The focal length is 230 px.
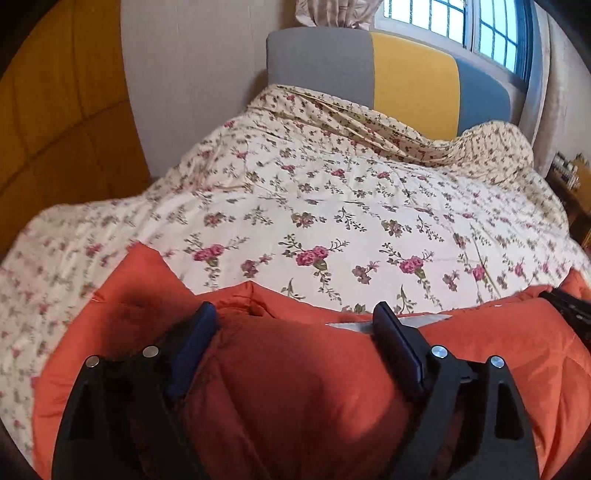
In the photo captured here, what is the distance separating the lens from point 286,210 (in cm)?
26.3

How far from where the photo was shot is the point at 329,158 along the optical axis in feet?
1.61

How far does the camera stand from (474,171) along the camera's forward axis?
692mm

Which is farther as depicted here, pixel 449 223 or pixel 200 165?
pixel 200 165

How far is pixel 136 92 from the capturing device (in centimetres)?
89.1

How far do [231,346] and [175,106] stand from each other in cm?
140.9

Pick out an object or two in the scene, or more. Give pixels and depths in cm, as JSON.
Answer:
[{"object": "floral quilt", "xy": [314, 206], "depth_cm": 27.1}]

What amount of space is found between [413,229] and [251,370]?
23.9cm

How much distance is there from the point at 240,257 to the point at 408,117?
81.0 cm

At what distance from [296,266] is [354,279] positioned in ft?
0.18

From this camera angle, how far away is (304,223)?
0.25m

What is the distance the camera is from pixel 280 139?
52.5 cm

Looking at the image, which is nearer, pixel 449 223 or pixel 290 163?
pixel 449 223

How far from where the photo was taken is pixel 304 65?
24.06 inches

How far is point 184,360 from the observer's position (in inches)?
2.76

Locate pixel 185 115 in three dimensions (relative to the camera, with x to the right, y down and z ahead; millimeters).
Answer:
(-627, -759, 1045)

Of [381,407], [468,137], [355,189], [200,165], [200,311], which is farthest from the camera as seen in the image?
[468,137]

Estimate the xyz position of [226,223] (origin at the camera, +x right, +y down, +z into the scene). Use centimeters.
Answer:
(-7.6, -2.7, 25.0)
